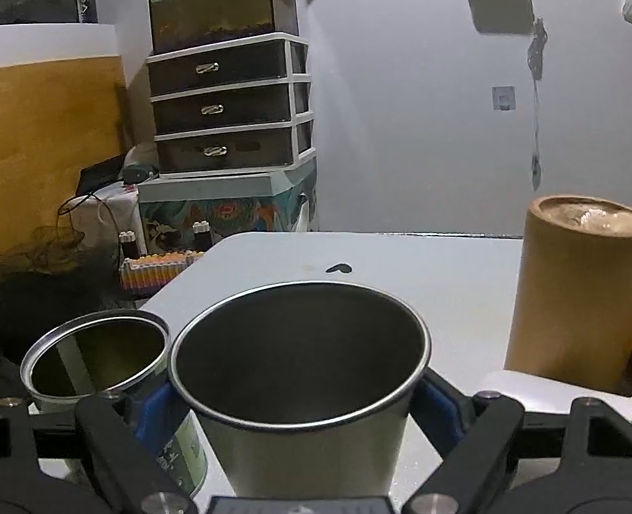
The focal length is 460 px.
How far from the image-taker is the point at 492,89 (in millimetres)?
934

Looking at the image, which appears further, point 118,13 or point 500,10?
point 118,13

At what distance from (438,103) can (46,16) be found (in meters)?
1.00

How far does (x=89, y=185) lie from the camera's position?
0.99 metres

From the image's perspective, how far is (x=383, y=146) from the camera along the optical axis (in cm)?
104.6

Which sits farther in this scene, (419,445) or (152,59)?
(152,59)

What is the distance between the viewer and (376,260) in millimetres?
446

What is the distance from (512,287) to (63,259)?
2.382 ft

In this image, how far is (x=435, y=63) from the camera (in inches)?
37.23

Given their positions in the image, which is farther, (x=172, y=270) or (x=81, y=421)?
(x=172, y=270)

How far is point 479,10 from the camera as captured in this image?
0.87 m

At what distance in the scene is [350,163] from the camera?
107.8 centimetres

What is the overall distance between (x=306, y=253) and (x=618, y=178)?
88.0 cm

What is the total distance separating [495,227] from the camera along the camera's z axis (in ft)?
3.43

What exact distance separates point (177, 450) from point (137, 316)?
2.67 inches

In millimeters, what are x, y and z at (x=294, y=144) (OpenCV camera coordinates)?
(-42, -227, 905)

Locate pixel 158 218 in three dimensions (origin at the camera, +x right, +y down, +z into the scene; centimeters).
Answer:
(-33.2, -8.2, 92.6)

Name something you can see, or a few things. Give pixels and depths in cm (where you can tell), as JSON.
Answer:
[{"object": "open tin", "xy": [95, 358], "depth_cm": 20.9}, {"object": "steel cup", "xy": [300, 382]}]
